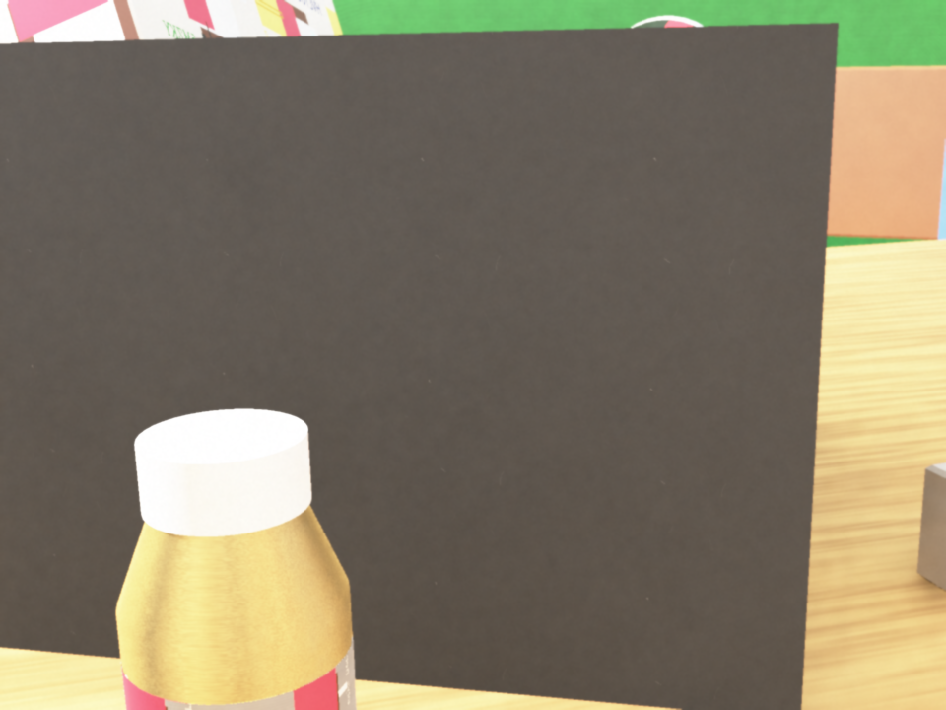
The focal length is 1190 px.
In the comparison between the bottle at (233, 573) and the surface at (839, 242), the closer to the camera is the bottle at (233, 573).
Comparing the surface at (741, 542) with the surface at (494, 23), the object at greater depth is the surface at (494, 23).
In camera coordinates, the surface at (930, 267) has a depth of 882 mm.
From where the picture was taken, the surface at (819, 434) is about 519 mm away.
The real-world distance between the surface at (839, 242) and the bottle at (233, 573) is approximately 3959 mm.
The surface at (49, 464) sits 329 mm from the camera.
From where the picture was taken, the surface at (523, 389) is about 295 mm away.
